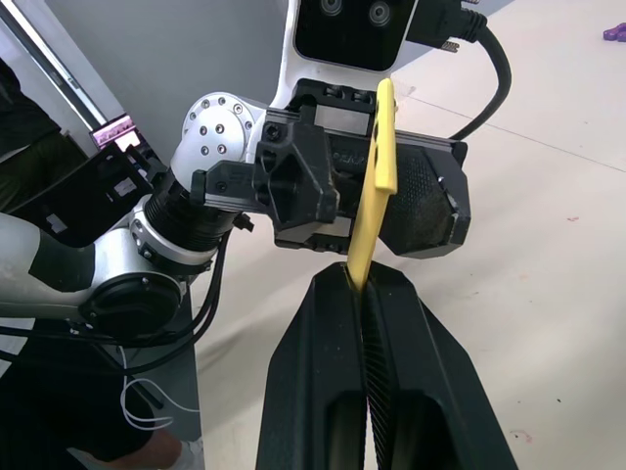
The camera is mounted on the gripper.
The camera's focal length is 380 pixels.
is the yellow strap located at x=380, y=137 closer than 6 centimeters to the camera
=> No
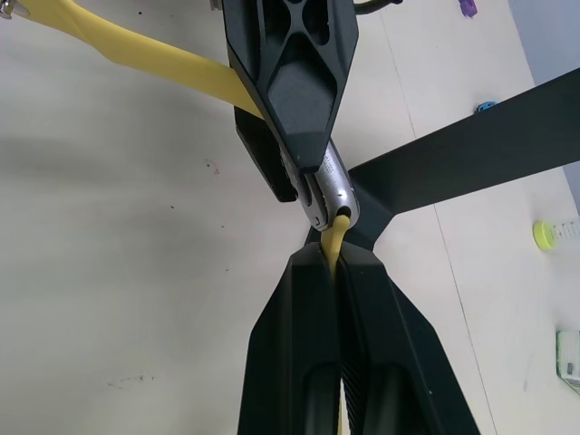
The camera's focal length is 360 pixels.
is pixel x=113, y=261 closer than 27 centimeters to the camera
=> Yes
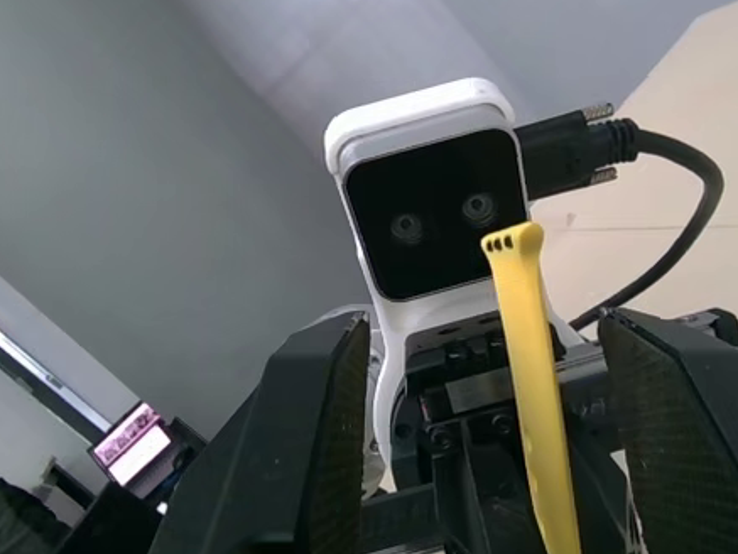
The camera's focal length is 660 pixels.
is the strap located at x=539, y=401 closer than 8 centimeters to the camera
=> No
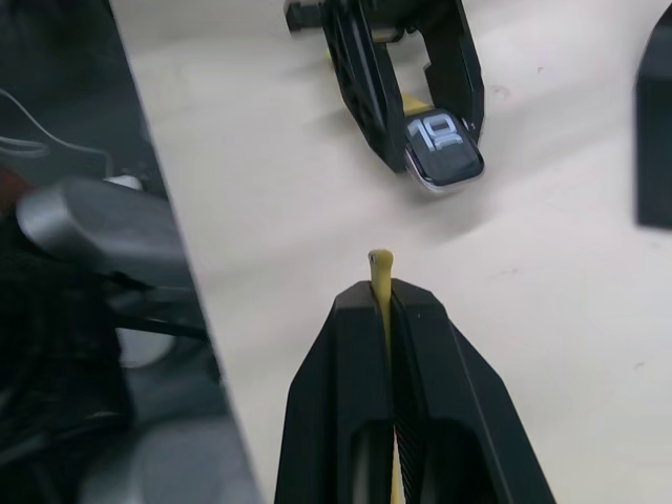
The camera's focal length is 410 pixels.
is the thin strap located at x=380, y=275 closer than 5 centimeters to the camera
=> No
